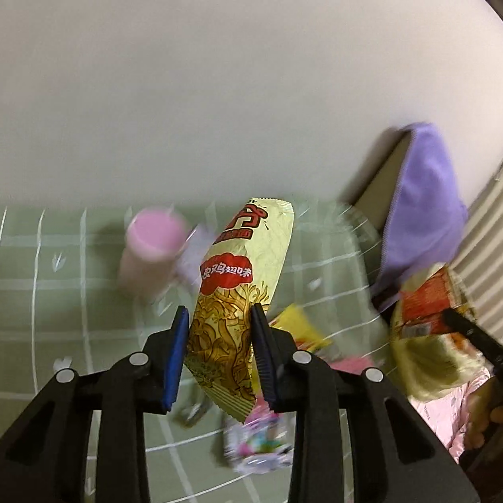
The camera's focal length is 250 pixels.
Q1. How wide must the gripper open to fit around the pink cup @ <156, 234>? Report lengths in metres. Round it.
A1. The pink cup @ <156, 234>: about 0.04 metres.

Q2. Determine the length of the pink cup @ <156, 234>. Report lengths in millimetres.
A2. My estimate is 80 millimetres.

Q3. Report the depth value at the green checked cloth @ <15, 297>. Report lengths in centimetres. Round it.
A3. The depth is 16 centimetres.

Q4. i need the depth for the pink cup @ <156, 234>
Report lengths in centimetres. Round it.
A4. Depth: 19 centimetres.

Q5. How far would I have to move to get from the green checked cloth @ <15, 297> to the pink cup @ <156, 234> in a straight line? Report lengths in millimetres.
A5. Roughly 144 millimetres.

